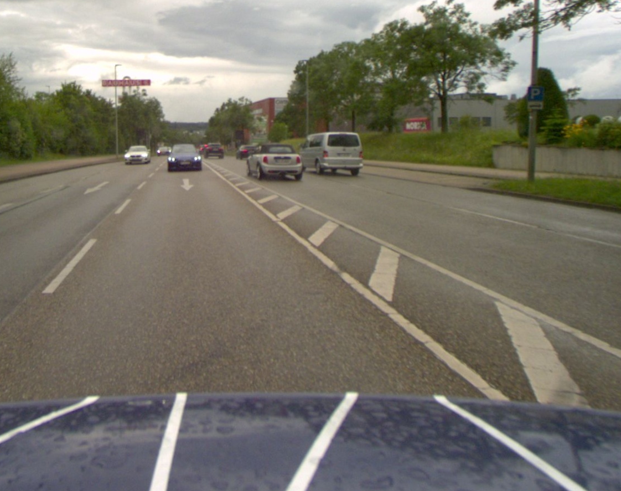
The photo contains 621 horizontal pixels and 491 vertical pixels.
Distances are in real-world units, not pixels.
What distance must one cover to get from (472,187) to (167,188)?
401 inches

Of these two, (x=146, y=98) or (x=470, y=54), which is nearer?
(x=470, y=54)

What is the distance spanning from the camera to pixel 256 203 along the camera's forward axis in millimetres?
12783

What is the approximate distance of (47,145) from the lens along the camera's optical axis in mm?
46122

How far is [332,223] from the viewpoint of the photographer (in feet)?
33.5

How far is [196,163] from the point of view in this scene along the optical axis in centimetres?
2638

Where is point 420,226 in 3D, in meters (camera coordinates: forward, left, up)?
(10.31, -1.91, 0.42)

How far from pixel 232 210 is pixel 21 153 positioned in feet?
118

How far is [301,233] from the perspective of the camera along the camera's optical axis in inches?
348

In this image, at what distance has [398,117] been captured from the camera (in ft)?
158

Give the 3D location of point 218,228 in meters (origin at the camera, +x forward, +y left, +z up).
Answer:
(9.43, 1.74, 0.30)

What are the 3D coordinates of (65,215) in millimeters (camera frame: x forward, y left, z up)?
(11197, 5837, 603)

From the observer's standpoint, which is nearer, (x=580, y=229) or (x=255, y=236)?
(x=255, y=236)

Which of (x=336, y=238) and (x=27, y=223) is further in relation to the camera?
(x=27, y=223)

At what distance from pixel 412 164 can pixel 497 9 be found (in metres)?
18.6

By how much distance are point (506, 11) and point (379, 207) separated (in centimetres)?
512

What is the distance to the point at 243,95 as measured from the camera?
76.2m

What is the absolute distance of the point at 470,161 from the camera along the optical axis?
29.4 meters

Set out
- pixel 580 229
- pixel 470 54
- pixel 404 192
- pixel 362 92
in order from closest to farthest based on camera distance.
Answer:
1. pixel 580 229
2. pixel 404 192
3. pixel 470 54
4. pixel 362 92

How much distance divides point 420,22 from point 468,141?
9.83m

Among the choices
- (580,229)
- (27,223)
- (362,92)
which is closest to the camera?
(27,223)

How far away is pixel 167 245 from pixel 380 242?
336 centimetres

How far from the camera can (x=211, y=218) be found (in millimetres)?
10447
